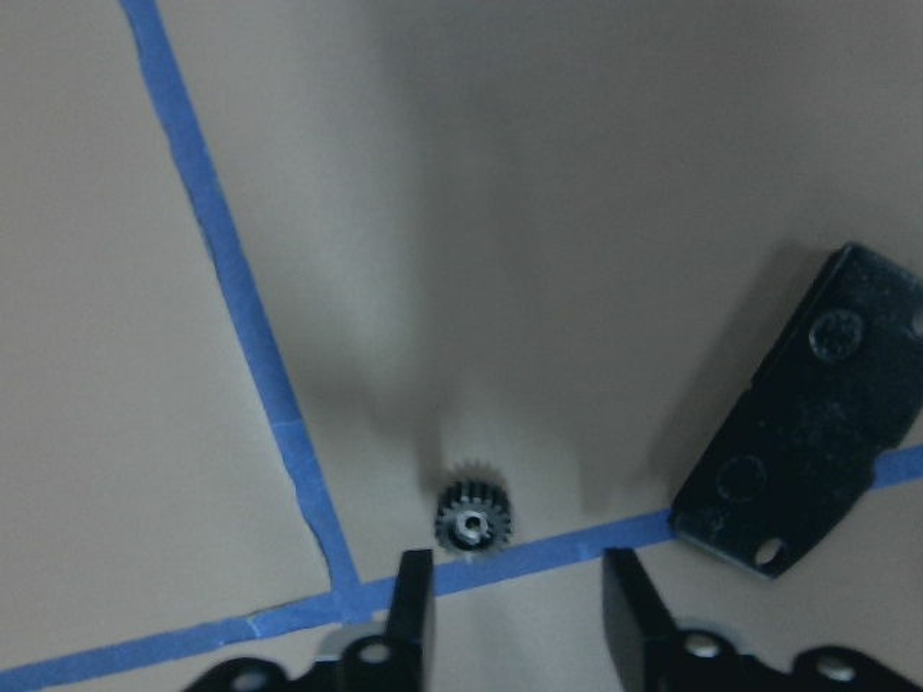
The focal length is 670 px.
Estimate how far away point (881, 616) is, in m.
0.197
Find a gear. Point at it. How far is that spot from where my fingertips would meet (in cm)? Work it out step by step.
Where the fingertips would meet: at (517, 588), depth ≈ 16.0 cm
Gear: at (472, 511), depth ≈ 18.5 cm
Ahead = object depth - fingertip depth = 18.5 - 16.0 = 2.5 cm
Right of the fingertips ≈ -1.1 cm
Down from the fingertips ≈ -1.2 cm
Total distance = sqrt(ahead^2 + right^2 + down^2) = sqrt(2.5^2 + (-1.1)^2 + (-1.2)^2) = 3.0 cm
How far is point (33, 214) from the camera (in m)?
0.180
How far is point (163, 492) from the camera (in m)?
0.194
